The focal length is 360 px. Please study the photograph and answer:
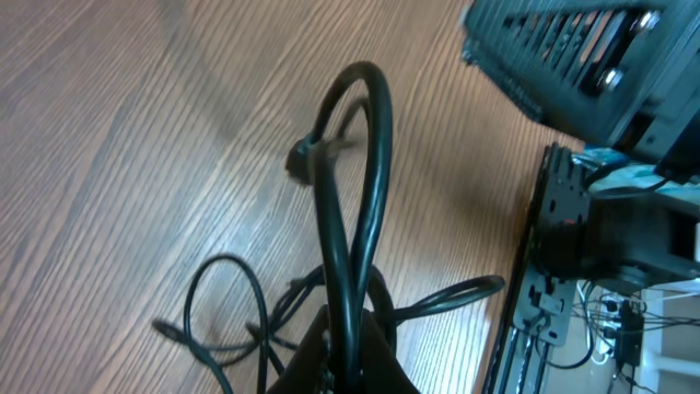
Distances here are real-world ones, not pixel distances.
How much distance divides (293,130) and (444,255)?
22.9 cm

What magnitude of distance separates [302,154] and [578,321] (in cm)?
144.6

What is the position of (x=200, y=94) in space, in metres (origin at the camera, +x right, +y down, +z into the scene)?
(-0.170, -0.116, 0.400)

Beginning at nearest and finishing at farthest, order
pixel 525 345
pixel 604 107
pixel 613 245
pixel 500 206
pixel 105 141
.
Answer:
pixel 604 107
pixel 613 245
pixel 105 141
pixel 525 345
pixel 500 206

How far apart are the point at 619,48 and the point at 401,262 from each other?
303mm

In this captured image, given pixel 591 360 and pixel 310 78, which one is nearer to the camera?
pixel 310 78

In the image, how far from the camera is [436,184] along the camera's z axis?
1.440ft

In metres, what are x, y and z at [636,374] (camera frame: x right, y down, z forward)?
(1.078, 0.670, 1.332)

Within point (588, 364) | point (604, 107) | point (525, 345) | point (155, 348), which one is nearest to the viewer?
point (604, 107)

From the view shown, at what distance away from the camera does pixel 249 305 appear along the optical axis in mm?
360

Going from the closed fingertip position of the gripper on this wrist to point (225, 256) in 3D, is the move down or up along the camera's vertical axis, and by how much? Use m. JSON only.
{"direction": "down", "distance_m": 0.027}

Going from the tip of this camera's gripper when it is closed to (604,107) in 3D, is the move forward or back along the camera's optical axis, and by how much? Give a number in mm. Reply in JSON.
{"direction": "forward", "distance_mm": 44}

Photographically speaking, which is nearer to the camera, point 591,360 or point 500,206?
point 500,206

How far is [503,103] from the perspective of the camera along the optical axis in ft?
1.612

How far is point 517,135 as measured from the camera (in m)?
0.484

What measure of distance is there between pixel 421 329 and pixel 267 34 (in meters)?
0.394

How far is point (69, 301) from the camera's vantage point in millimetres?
326

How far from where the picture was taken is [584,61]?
142 mm

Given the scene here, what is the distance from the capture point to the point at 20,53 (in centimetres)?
36.9

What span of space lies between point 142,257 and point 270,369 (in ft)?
0.549

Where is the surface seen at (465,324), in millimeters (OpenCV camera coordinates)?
(130, 145, 405)

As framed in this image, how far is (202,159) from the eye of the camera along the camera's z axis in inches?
15.10

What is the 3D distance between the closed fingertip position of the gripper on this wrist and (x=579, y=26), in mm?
145

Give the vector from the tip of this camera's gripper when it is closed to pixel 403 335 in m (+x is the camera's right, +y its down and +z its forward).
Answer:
(0.057, 0.116, 0.291)

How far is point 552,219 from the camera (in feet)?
1.412

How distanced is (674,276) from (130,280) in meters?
0.480

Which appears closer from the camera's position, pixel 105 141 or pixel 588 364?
pixel 105 141
